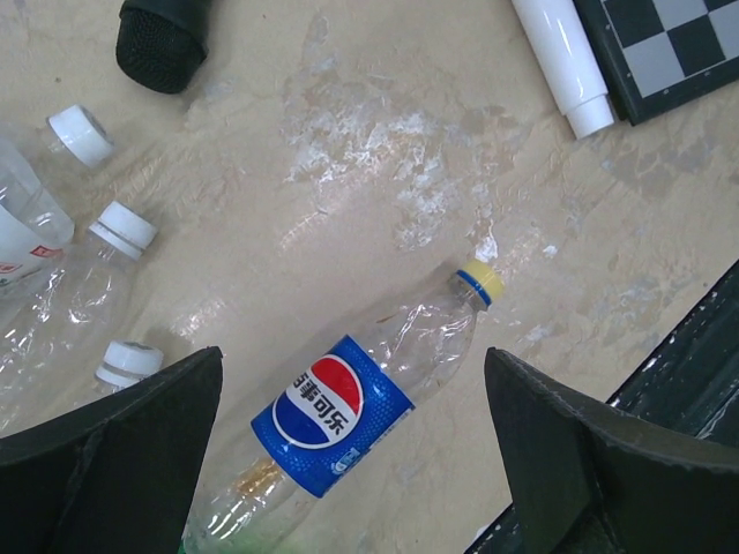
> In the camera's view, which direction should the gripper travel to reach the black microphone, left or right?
Left.
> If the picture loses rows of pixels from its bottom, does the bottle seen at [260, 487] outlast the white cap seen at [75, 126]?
No.
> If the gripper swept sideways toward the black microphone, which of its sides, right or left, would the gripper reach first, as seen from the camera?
Right.
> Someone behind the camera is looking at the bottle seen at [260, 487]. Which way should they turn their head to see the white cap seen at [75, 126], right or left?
Left.
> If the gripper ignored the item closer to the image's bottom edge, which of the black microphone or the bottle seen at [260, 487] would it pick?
The black microphone.
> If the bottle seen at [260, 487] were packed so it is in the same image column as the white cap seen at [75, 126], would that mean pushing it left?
Yes.
